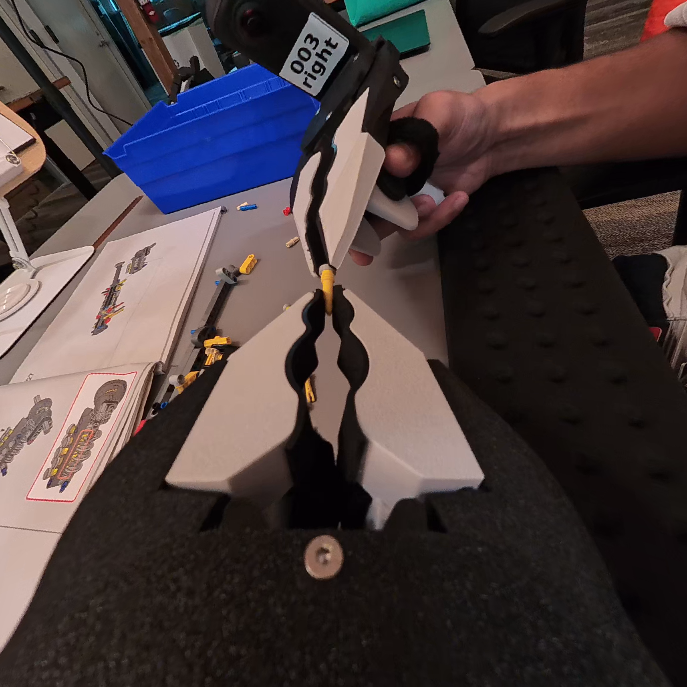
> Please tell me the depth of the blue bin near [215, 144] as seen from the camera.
Approximately 0.395 meters
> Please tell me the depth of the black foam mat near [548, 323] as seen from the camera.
Approximately 0.186 meters
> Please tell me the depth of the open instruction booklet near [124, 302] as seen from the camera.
Approximately 0.353 meters
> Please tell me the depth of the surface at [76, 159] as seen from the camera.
Approximately 3.633 meters
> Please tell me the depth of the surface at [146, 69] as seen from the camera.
Approximately 4.684 meters
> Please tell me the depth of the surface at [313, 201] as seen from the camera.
Approximately 0.167 meters
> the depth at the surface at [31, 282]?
Approximately 0.447 meters
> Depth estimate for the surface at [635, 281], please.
Approximately 0.282 meters
